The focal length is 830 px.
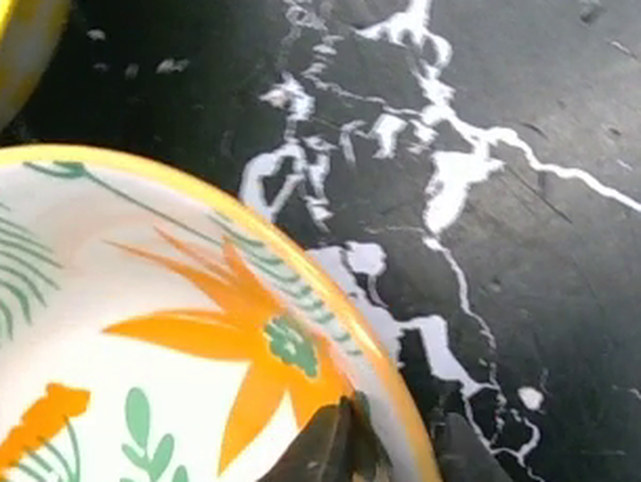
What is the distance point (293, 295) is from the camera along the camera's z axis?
140 millimetres

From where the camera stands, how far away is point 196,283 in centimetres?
15.9

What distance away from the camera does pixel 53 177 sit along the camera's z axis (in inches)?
5.50

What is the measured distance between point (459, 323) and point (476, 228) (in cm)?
1.9

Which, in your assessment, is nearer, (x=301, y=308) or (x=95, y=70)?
(x=301, y=308)

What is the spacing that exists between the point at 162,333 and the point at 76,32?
0.228 feet

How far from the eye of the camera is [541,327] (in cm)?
15.7

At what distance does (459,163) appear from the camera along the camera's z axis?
16.3 centimetres

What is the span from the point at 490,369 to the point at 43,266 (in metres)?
0.087

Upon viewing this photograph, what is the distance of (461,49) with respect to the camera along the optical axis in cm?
16.4

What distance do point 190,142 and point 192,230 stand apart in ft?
0.141

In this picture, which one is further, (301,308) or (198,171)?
(198,171)

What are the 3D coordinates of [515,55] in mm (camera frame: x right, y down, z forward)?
(38, -36, 161)

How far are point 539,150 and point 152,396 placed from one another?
0.092 m

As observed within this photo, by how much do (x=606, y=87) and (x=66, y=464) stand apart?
132 mm

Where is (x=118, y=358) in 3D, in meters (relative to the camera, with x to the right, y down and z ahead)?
(-0.041, 0.024, 0.172)

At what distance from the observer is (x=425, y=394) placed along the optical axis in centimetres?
16.3

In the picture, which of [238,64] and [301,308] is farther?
[238,64]

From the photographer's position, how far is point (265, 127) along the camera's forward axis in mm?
176

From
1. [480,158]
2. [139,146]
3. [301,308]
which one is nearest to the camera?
[301,308]

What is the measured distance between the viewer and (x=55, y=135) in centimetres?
19.0

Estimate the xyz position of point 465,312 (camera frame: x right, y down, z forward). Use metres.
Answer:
(0.029, 0.014, 0.161)

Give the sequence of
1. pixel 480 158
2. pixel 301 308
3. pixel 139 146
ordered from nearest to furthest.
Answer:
pixel 301 308, pixel 480 158, pixel 139 146
